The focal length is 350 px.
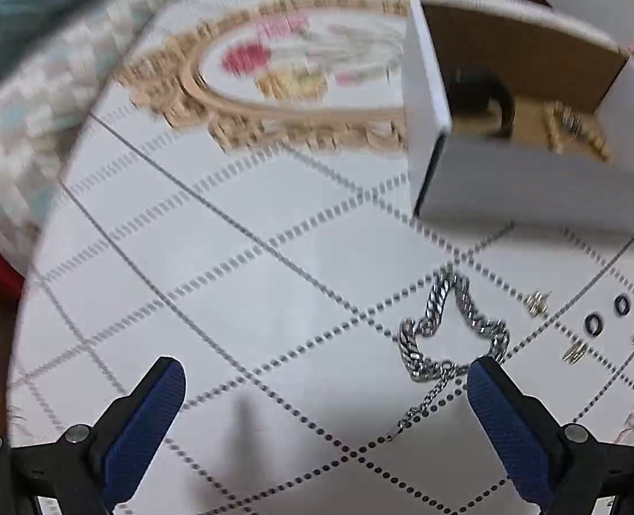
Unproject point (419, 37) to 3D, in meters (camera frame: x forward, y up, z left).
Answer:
(0.142, 0.108, -0.050)

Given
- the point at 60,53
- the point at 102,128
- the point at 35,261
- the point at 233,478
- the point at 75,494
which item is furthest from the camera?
the point at 60,53

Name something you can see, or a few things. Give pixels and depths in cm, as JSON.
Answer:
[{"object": "box", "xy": [539, 189], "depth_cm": 14.2}, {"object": "checked sheet", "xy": [54, 98], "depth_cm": 24.6}, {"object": "table", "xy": [219, 270], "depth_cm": 18.1}]

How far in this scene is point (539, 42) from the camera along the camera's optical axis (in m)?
0.17

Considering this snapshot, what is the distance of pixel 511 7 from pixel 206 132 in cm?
35.0

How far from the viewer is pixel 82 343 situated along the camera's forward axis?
169 millimetres

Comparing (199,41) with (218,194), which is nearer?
(218,194)

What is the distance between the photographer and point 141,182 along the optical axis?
0.21m

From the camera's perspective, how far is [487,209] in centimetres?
16.6

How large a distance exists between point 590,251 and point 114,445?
0.802ft

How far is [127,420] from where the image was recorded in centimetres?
7.4

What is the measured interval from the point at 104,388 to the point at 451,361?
7.27 inches

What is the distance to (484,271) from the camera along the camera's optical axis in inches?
6.68

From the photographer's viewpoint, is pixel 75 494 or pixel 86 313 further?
pixel 86 313

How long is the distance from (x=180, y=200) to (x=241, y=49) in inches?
5.88

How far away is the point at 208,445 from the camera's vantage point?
0.15 meters

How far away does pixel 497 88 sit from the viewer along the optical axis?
183 millimetres

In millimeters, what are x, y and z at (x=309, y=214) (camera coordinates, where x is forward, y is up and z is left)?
(188, 23, 4)
